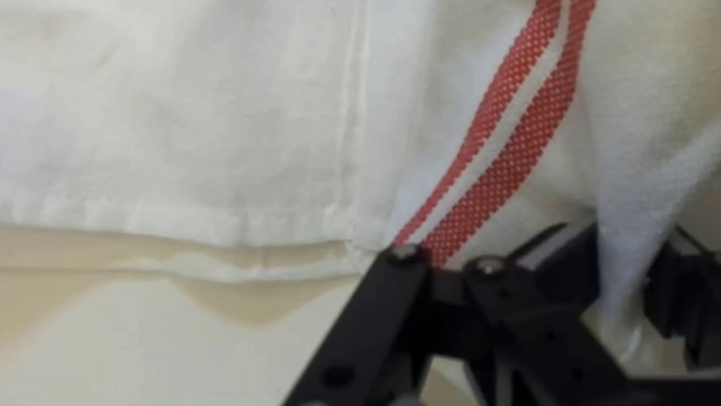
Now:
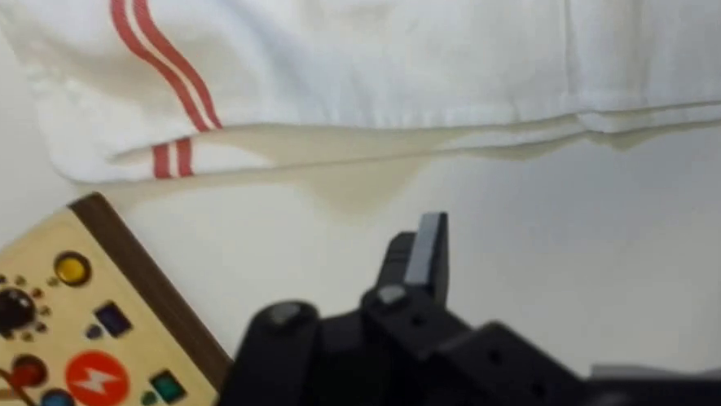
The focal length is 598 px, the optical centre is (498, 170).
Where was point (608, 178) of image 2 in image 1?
hidden
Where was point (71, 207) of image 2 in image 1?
out of view
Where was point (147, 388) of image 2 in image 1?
out of view
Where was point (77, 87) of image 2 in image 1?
out of view
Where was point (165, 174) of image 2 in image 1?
out of view
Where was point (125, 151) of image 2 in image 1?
out of view
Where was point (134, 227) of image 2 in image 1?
out of view
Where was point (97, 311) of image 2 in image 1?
out of view
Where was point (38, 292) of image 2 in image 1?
out of view
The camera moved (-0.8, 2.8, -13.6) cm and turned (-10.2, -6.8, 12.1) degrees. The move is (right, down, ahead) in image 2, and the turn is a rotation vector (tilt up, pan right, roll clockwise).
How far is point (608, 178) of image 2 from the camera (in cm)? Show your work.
Same point in image 1: hidden, so can't triangulate
Estimated depth ≈ 36.8 cm
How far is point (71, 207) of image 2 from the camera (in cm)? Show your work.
Same point in image 1: out of view, so can't triangulate
Estimated depth ≈ 36.5 cm
